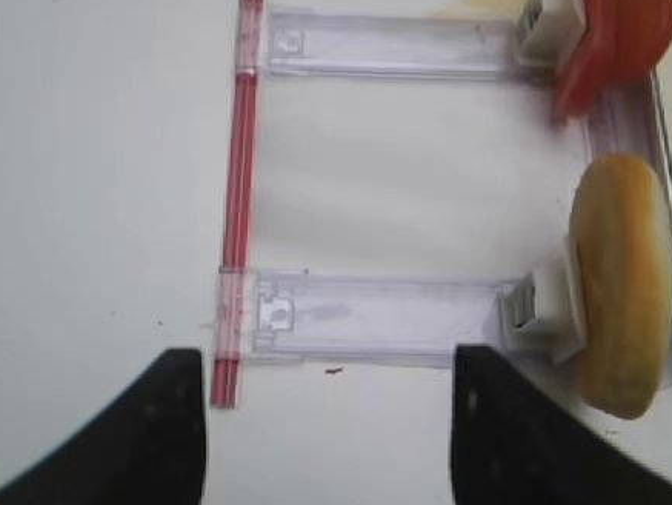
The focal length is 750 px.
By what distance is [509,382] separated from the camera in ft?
0.336

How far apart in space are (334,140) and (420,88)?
1.97 inches

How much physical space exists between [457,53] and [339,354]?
0.159 metres

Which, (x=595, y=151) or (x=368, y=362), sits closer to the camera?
(x=368, y=362)

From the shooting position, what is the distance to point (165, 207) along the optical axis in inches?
13.09

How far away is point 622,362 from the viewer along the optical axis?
0.235 m

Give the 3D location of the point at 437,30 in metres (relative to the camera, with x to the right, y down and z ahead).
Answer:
(0.050, -0.110, 0.369)

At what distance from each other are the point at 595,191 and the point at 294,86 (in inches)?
6.00

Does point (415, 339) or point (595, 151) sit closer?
point (415, 339)

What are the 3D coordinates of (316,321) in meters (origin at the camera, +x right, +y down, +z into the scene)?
(-0.008, 0.029, 0.318)

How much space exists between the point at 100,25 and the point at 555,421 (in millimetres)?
331

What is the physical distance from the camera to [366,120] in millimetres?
351

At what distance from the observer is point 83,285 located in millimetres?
320

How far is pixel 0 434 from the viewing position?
29.9 cm

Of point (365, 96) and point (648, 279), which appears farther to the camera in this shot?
point (365, 96)

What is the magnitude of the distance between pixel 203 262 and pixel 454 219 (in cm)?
11.2

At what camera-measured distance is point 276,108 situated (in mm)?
351

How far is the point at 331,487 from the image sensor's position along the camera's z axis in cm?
29.8

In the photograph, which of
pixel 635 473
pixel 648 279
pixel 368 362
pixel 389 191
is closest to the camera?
pixel 635 473

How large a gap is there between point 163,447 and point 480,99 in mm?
294

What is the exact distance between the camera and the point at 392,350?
316 mm

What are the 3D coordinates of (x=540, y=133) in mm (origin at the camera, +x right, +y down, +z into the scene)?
(95, -56, 352)

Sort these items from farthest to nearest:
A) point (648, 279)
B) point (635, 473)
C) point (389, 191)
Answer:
point (389, 191)
point (648, 279)
point (635, 473)
